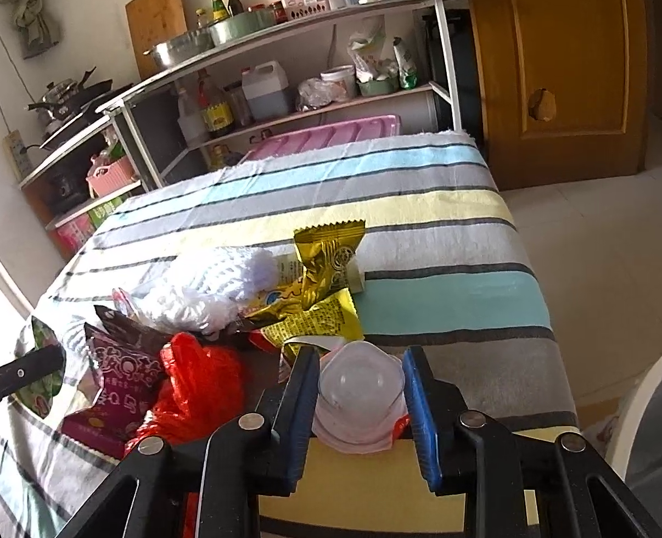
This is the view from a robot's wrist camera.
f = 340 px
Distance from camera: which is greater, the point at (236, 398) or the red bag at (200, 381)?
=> The point at (236, 398)
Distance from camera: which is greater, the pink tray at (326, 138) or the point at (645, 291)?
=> The pink tray at (326, 138)
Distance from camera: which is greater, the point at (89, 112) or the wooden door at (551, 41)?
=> The point at (89, 112)
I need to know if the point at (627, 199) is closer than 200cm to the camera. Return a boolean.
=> True
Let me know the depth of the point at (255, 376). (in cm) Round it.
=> 18cm
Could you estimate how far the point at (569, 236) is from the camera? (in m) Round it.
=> 0.87m
